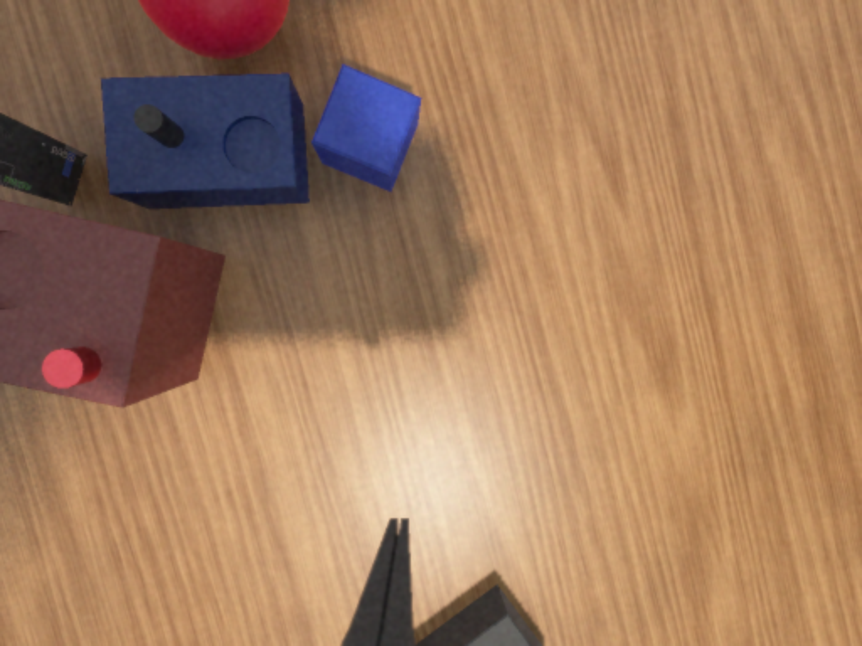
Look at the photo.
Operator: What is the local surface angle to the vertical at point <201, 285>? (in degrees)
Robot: 0
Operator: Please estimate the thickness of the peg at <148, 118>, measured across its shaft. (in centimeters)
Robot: 1.0
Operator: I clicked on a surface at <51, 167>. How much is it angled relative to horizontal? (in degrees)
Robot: 90
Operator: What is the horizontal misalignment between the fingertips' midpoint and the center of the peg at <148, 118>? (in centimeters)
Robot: 15.8
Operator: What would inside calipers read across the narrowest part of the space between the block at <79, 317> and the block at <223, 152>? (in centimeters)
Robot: 1.3
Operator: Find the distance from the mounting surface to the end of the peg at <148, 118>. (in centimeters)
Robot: 2.0
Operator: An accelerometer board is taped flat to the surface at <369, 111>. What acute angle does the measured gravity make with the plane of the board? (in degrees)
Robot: 90
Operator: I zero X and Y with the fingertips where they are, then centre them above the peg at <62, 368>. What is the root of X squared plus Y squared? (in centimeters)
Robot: 11.4
